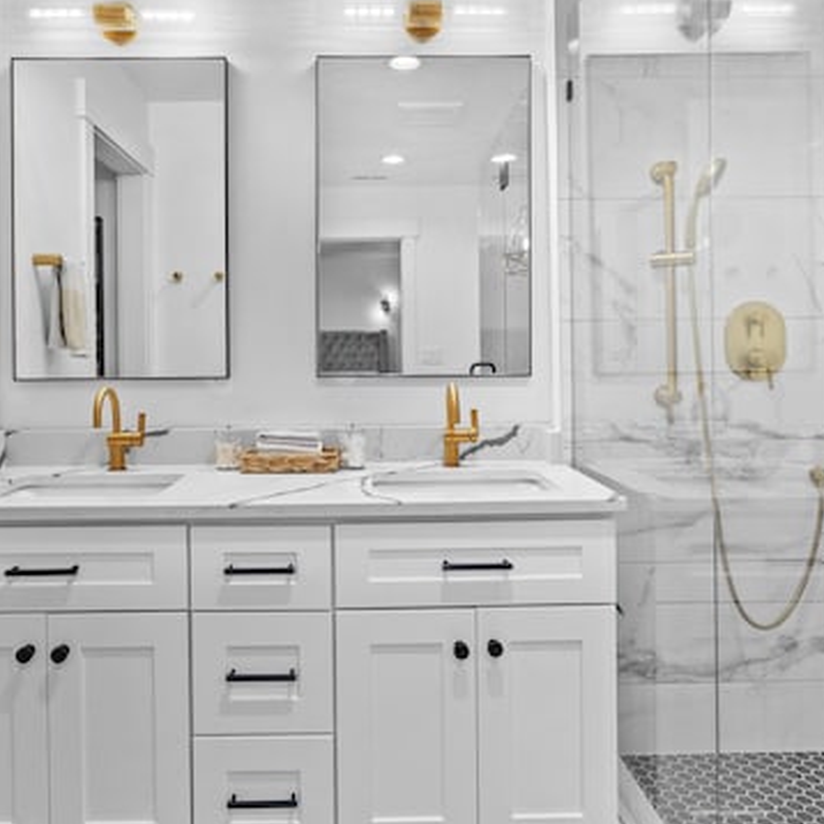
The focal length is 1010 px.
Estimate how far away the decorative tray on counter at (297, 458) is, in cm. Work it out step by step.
Edges: (239, 460), (342, 460)
True size ~ 27.7 cm
Size in pixels = 342 - 239 = 103 px
Distance from the camera = focal length * true size / size in pixels = 1010 * 27.7 / 103 = 271.6 cm
